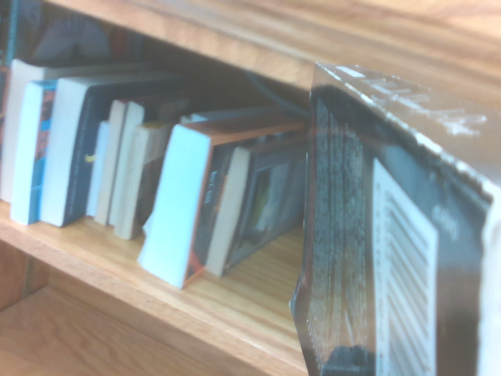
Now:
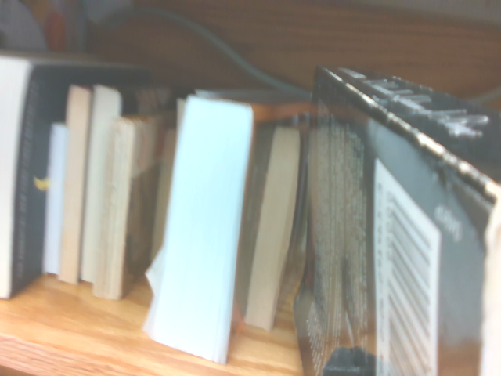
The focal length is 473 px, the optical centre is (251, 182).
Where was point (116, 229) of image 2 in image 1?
[131, 195]
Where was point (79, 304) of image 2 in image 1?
[103, 238]
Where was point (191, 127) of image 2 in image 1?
[174, 144]
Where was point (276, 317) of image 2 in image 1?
[226, 269]
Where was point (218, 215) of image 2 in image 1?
[184, 199]
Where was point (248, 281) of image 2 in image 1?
[207, 241]
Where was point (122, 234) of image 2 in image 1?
[135, 199]
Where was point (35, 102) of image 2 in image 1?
[91, 107]
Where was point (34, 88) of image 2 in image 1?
[91, 99]
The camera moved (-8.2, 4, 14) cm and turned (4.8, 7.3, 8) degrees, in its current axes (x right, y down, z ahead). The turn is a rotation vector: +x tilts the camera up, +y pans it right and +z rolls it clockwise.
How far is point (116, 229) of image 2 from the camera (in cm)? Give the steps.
In image 1: (131, 195)
Lens distortion: small
Corrected for the turn = (131, 195) rotated by (-4.8, -7.3, -8) degrees = (69, 258)
Shift in x = 69 - 116 = -47 px
Pixels from centre = 69 - 251 = -182 px
Depth = (focal length * move right - pixels from centre * move ahead) / shift = (473 * (-8.2) - (-182) * 14) / (-47) = (-3878.6 - (-2548)) / (-47) = -1330.6 / (-47) = 28.3 cm
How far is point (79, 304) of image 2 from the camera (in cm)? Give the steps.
In image 1: (103, 238)
Lens distortion: small
Corrected for the turn = (103, 238) rotated by (-4.8, -7.3, -8) degrees = (44, 308)
Shift in x = 44 - 79 = -35 px
Pixels from centre = 44 - 251 = -207 px
Depth = (focal length * move right - pixels from centre * move ahead) / shift = (473 * (-8.2) - (-207) * 14) / (-35) = (-3878.6 - (-2898)) / (-35) = -980.6 / (-35) = 28.0 cm
